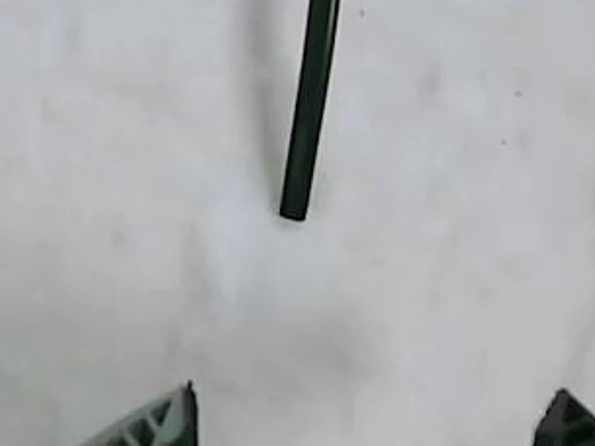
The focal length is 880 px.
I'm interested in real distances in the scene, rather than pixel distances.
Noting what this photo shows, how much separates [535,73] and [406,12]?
0.086 ft

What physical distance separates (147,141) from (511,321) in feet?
0.245

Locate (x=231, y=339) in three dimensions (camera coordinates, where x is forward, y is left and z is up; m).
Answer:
(0.161, 0.012, -0.021)

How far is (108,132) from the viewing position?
16.7 cm

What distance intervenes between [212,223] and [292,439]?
4.2 cm

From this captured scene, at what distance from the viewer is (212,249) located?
0.163 meters

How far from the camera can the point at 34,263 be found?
0.165 metres

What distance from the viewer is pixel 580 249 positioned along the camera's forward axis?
0.161 meters

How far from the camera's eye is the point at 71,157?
167mm

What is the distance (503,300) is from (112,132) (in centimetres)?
7.9

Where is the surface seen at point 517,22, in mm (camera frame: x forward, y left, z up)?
(167, -40, 37)

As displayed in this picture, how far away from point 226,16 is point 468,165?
54 mm

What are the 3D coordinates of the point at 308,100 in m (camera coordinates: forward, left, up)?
(0.154, -0.002, 0.021)

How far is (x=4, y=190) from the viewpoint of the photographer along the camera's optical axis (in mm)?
167

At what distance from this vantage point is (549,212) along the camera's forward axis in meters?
0.162

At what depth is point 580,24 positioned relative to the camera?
166 mm

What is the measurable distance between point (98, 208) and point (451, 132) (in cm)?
6.7

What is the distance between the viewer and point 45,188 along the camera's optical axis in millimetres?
166
